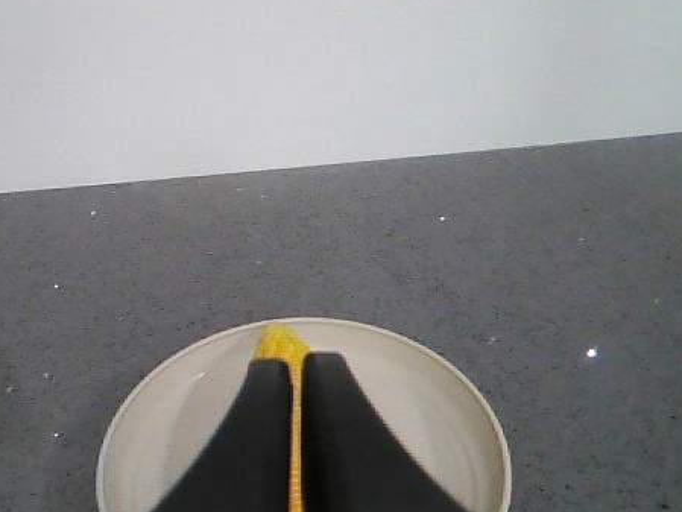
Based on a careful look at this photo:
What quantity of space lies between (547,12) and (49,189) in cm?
46.6

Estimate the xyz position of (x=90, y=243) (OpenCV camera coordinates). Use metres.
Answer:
(-0.193, -0.009, 0.567)

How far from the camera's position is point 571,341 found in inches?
18.66

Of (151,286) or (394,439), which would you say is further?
(151,286)

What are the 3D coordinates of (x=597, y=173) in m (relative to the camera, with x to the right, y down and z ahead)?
(0.221, -0.071, 0.664)

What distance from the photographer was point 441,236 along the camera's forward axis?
1.887 feet

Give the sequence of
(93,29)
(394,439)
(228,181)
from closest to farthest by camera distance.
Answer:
(394,439) < (93,29) < (228,181)

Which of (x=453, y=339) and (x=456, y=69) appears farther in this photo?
(x=456, y=69)

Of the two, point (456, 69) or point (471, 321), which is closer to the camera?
point (471, 321)

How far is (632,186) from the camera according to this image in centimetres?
64.5

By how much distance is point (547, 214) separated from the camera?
1.980 feet

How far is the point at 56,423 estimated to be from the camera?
409 mm

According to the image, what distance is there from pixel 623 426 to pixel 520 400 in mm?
53

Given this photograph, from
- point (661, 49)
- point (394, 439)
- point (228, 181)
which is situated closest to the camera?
point (394, 439)

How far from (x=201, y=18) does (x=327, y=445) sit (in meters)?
0.576

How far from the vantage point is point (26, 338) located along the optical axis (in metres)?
0.472

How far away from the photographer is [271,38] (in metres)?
0.628

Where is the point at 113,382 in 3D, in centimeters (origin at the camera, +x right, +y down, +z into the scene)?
(-13.4, 7.4, 43.8)

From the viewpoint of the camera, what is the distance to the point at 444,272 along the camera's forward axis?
0.535 m

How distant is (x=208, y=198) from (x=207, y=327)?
7.00 inches

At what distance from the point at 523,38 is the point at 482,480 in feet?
1.429

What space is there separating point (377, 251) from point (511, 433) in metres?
0.190

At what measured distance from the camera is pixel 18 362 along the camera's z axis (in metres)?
0.452
